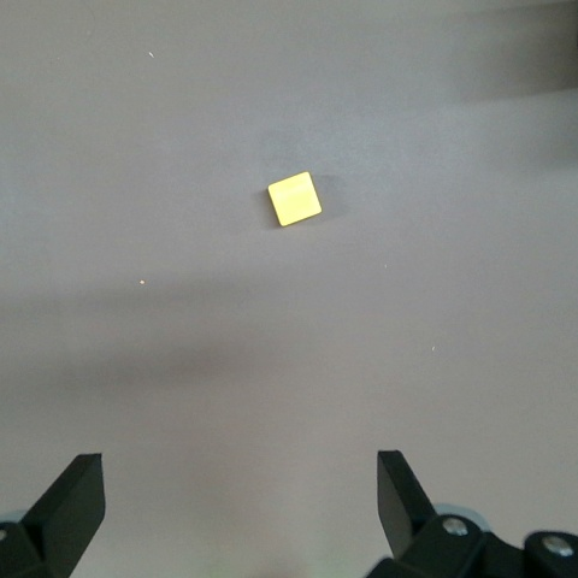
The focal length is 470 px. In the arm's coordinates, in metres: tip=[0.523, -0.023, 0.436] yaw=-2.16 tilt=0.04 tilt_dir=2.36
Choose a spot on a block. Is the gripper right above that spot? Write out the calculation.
Block: pixel (294, 195)
Going straight down, the gripper lands at: (262, 285)
Offset right in the picture ≈ 0.039 m
Offset up in the picture ≈ 0.110 m
Picture right, in the arm's axes = (cos(yaw), sin(yaw)) = (cos(-2.16), sin(-2.16)) = (-0.556, -0.831)
Picture up, in the arm's axes = (-sin(yaw), cos(yaw)) = (0.831, -0.556)
Move = offset right × picture right + offset up × picture up = 0.039 × (-0.556, -0.831) + 0.110 × (0.831, -0.556) = (0.070, -0.094) m
Goal = tip + move = (0.523, -0.023) + (0.070, -0.094) = (0.593, -0.117) m
Length of the move = √(0.070² + (-0.094)²) = 0.117 m
Lined up (within 0.02 m)? 0.117 ≥ 0.02, so no
